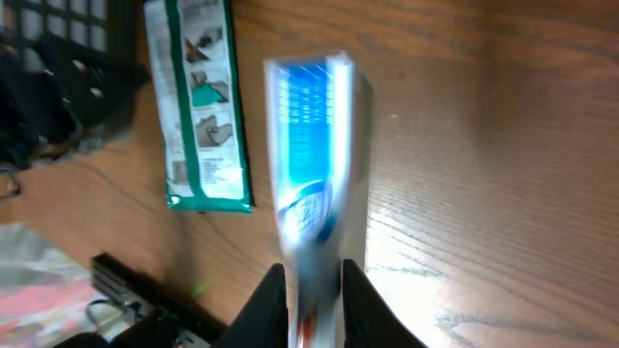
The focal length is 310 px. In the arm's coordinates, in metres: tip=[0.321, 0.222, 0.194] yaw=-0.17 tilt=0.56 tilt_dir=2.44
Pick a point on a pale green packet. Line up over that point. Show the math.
Pale green packet: at (190, 30)
Going straight down, the gripper lands at: (419, 182)
Error right in the picture ≈ -0.245 m
Error up in the picture ≈ 0.150 m
Picture right, in the arm's axes = (cos(yaw), sin(yaw)) = (cos(-0.17), sin(-0.17)) = (0.986, -0.169)
Picture up, in the arm's axes = (-sin(yaw), cos(yaw)) = (0.169, 0.986)
Move = error right · picture right + error up · picture up = -0.245 · (0.986, -0.169) + 0.150 · (0.169, 0.986) = (-0.216, 0.189) m
New position = tip + move = (0.321, 0.222) + (-0.216, 0.189) = (0.105, 0.411) m
Length of the move = √((-0.216)² + 0.189²) = 0.287 m
Lined up before moving (within 0.02 m)? 0.287 ≥ 0.02, so no
